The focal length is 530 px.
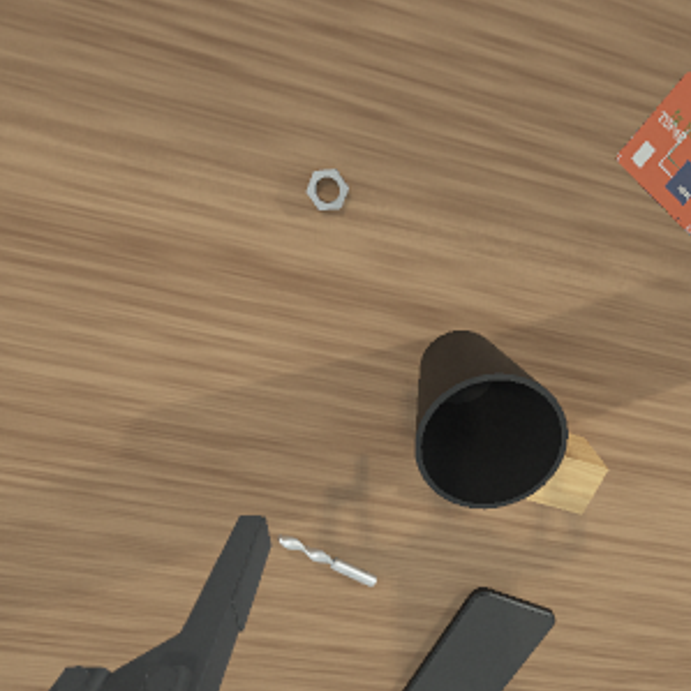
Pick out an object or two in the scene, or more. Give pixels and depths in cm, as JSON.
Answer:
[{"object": "phone", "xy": [472, 662], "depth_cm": 39.7}, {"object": "nut", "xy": [317, 199], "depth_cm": 28.6}, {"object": "cup", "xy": [484, 424], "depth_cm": 30.0}]

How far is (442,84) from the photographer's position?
0.273 metres

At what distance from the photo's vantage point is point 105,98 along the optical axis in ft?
0.942

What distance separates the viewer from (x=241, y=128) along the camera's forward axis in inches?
11.30

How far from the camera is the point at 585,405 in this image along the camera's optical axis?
32.6 centimetres

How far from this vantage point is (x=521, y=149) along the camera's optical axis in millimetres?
280

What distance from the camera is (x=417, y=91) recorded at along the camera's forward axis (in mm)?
275

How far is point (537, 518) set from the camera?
1.173 feet

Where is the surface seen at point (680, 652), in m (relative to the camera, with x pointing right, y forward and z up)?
(0.292, 0.397, -0.265)

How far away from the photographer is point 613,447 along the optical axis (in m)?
0.335
